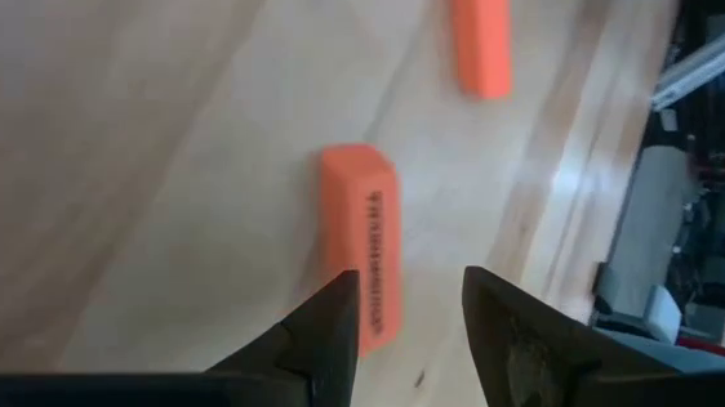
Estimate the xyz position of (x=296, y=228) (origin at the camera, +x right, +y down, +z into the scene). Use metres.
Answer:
(-0.018, 0.007, 0.114)

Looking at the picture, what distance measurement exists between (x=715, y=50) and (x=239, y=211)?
44.2 cm

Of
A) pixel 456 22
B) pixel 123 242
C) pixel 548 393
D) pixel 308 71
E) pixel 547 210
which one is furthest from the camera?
pixel 547 210

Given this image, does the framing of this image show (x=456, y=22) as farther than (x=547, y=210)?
No

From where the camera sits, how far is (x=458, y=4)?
145mm

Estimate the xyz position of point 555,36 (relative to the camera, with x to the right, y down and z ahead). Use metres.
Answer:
(0.097, -0.084, 0.208)

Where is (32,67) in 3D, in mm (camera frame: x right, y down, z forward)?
(-55, -23, 72)

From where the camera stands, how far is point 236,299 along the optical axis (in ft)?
0.341

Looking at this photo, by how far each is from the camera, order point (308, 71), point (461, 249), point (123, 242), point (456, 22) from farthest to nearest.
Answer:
point (461, 249)
point (456, 22)
point (308, 71)
point (123, 242)

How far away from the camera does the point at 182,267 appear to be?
94 millimetres

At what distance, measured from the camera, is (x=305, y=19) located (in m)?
0.107

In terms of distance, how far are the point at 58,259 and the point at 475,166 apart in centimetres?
14.1

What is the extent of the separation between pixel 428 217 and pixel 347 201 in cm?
5.5

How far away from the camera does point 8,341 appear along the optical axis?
74 millimetres

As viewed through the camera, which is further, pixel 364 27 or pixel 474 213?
pixel 474 213

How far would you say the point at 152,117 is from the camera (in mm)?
86

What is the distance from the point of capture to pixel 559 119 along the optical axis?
225mm

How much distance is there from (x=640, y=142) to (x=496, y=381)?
35.5 centimetres

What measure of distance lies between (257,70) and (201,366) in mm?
72

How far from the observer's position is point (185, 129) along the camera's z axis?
3.56 inches

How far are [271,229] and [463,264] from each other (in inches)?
3.79

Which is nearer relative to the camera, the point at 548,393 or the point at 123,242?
the point at 548,393

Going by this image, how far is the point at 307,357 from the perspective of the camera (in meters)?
0.062
